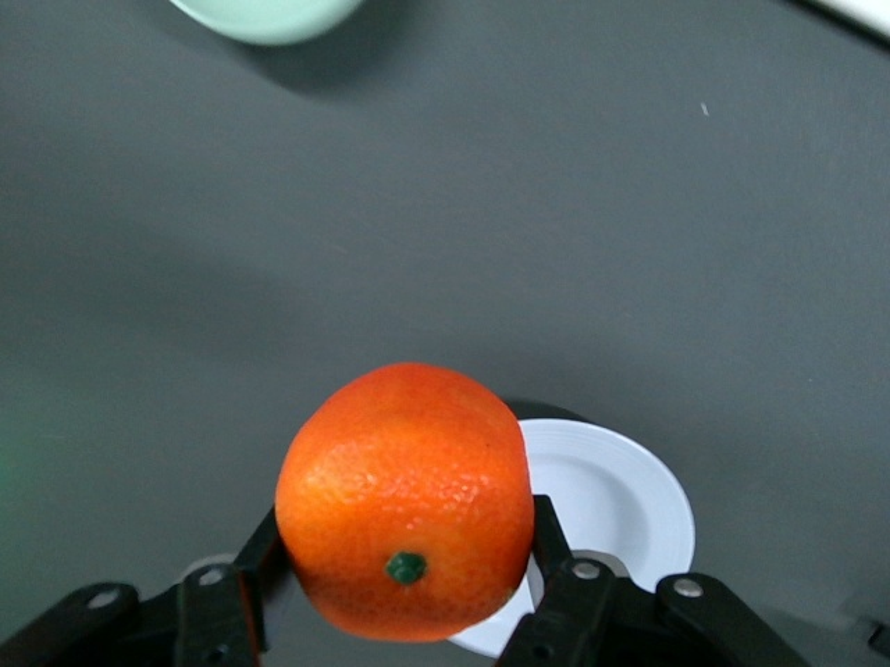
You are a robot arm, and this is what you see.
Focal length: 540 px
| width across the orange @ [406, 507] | 6 cm. |
